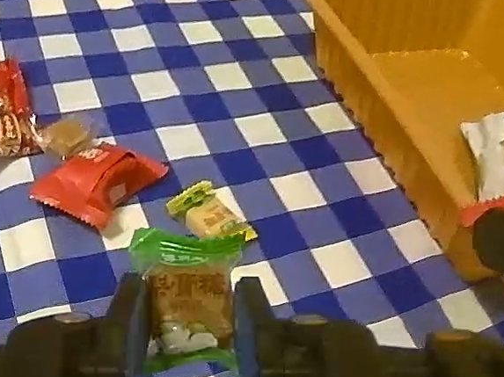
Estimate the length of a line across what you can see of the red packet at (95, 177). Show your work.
Actual size ≈ 3.6 cm
Opposite edges: (75, 153), (117, 204)
Apparent size = √((117 − 75)² + (204 − 153)²) = 66 px
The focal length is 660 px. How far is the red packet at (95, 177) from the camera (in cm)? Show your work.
Distance = focal length × actual size / apparent size = 660 × 3.6 / 66 = 36.0 cm
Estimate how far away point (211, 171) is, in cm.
40.0
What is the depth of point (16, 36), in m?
0.471
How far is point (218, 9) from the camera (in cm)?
53.7
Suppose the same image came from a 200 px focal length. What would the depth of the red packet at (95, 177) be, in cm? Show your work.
Distance = focal length × actual size / apparent size = 200 × 3.6 / 66 = 10.9 cm
